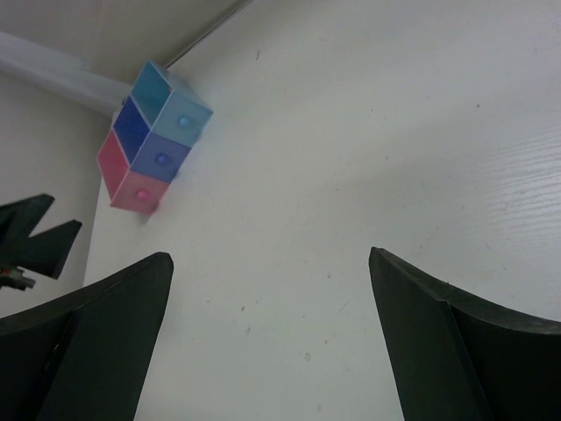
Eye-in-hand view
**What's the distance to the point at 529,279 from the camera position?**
24.0 cm

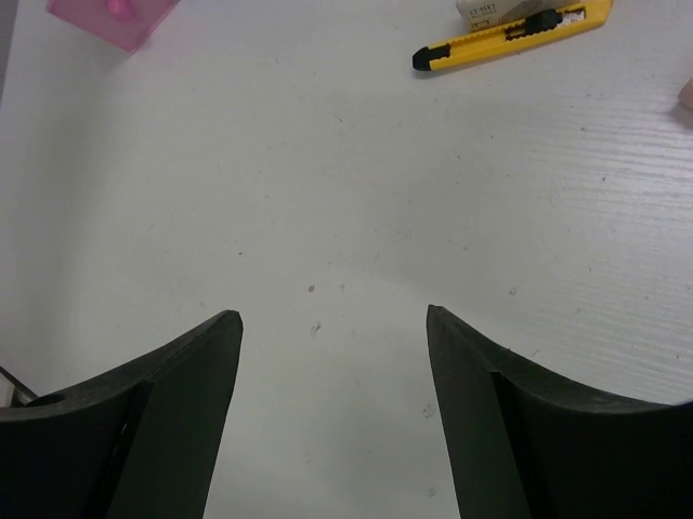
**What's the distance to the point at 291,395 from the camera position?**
29.6 cm

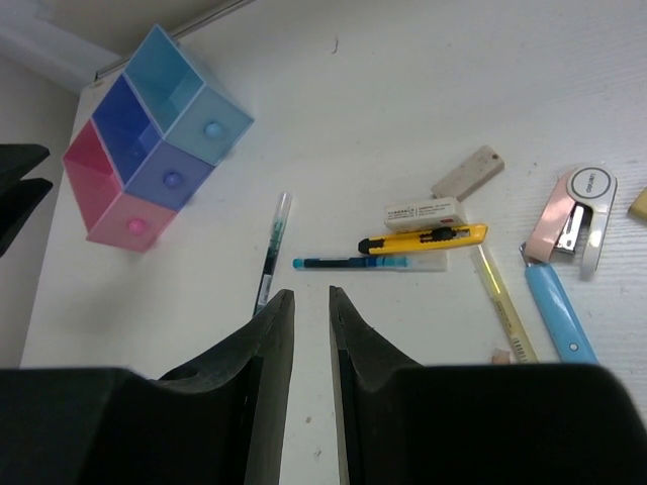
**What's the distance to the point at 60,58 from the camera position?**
73.8 cm

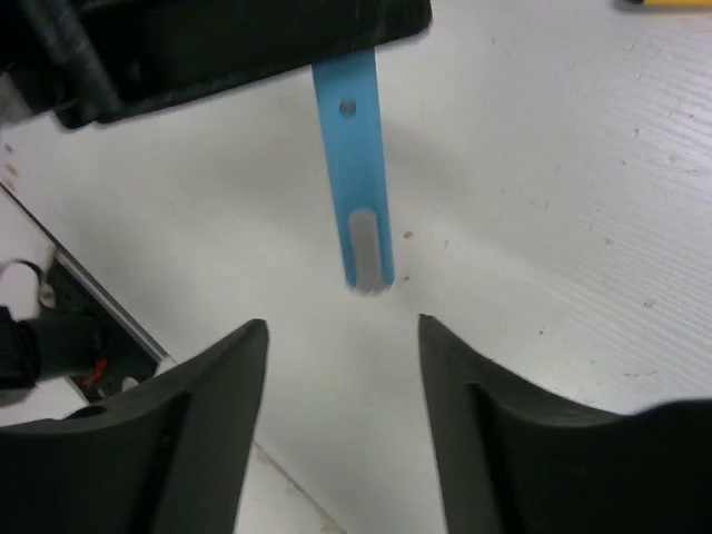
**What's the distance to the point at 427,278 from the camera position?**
26.5 cm

